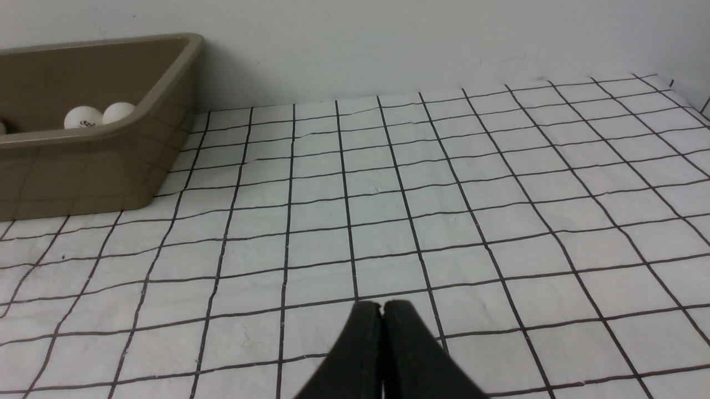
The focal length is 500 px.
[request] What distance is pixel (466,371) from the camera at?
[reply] It's roughly 274 millimetres from the lens.
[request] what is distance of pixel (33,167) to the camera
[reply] It's 384 millimetres away.
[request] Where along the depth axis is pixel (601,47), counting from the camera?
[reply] The camera is 549 millimetres from pixel (601,47).
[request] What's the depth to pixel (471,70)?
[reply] The camera is 564 millimetres from pixel (471,70).
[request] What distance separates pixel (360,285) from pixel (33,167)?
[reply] About 267 millimetres.
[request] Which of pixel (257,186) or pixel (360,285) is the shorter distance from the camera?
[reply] That would be pixel (360,285).
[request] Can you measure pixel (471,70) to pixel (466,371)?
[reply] Just about 383 millimetres.
